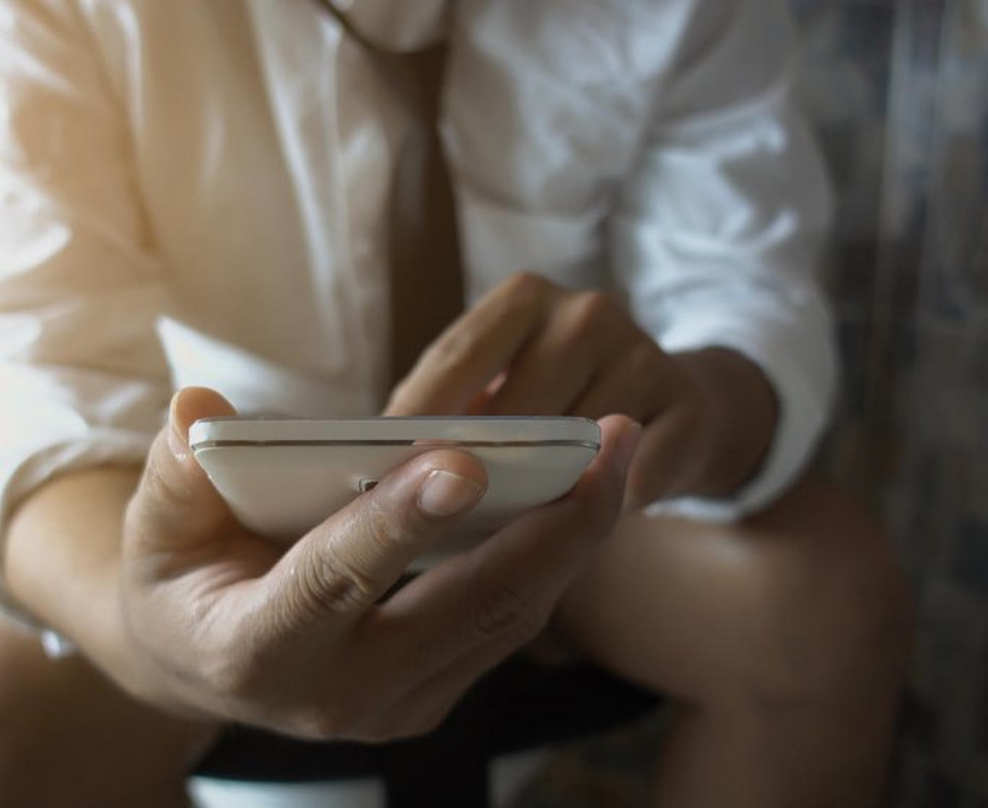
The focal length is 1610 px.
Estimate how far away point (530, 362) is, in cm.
39.1
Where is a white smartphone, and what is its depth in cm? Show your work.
Location: (368, 449)
Edges: (206, 469), (593, 458)
Size in the image = sqrt((593 - 206)**2 + (469 - 458)**2) = 387 px
Physical size ~ 7.1 cm
Depth = focal length * physical size / size in the image = 1610 * 7.1 / 387 = 29.5 cm
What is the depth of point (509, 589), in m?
0.334
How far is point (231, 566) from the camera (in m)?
0.342
